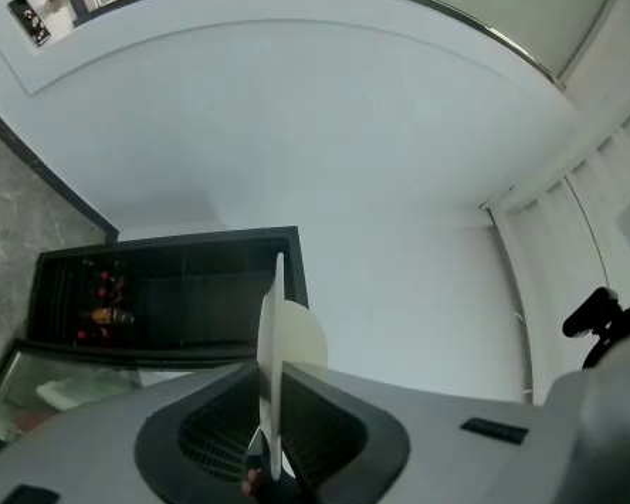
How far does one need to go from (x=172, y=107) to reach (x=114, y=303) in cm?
71.5

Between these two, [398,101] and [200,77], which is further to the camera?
[398,101]

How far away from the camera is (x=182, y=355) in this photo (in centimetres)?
39.7

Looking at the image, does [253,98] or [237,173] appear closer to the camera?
[253,98]

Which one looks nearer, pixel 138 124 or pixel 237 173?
pixel 138 124

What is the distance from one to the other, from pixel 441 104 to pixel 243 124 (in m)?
0.687

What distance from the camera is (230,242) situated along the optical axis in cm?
58.8

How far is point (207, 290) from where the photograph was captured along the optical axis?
30.83 inches

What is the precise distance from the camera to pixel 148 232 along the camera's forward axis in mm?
900

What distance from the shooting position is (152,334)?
66.5cm

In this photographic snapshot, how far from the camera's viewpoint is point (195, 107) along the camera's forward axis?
48.2 cm

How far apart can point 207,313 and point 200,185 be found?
1.723 ft

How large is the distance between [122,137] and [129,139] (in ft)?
0.082

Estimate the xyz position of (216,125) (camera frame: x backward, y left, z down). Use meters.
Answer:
(-0.560, 0.288, -0.396)

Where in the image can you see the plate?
(274, 321)

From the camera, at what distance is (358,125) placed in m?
0.692

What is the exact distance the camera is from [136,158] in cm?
55.1

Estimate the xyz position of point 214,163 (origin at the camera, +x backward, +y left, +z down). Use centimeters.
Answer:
(-69.5, 35.4, -32.8)
